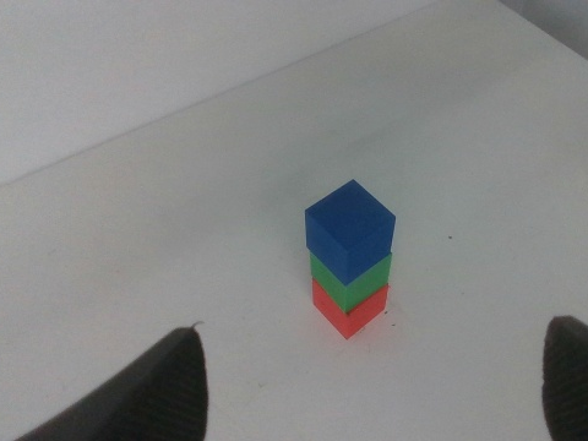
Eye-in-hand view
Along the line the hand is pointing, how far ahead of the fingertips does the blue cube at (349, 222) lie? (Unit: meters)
0.293 m

